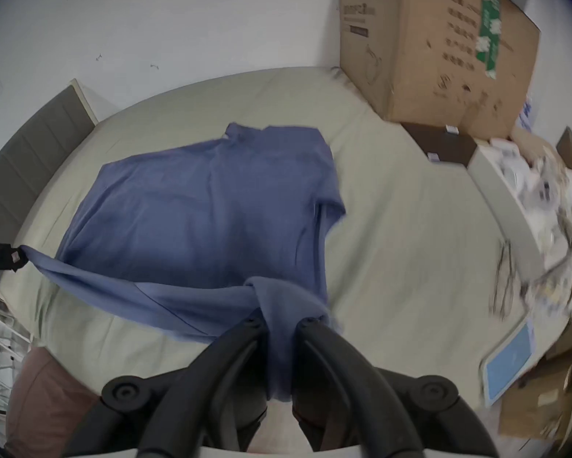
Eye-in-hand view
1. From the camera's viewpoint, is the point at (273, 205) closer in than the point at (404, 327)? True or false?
false
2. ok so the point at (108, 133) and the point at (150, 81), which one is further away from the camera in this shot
the point at (150, 81)
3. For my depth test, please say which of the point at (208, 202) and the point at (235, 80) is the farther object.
the point at (235, 80)
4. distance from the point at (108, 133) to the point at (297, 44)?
95.5 cm
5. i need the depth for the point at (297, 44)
70.2 cm
